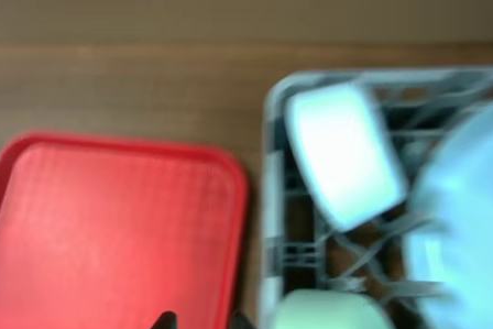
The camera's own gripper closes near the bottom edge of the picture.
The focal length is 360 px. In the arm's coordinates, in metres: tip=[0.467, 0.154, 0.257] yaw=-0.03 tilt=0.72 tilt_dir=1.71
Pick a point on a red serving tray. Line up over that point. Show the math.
Red serving tray: pixel (103, 248)
Spot straight below the gripper: (241, 307)
Error right in the image ≈ -0.147 m
Error up in the image ≈ 0.060 m
Image right, in the arm's axes = (cos(yaw), sin(yaw)) = (cos(-0.03), sin(-0.03)) = (1.000, -0.030)
Image up, in the arm's axes = (-sin(yaw), cos(yaw)) = (0.030, 1.000)
Move = error right × image right + error up × image up = -0.147 × (1.000, -0.030) + 0.060 × (0.030, 1.000) = (-0.145, 0.064) m
Target = tip + move = (0.467, 0.154) + (-0.145, 0.064) = (0.322, 0.218) m
Distance to move = √((-0.145)² + 0.064²) = 0.158 m
Lined up before moving (within 0.02 m)? 0.158 ≥ 0.02, so no
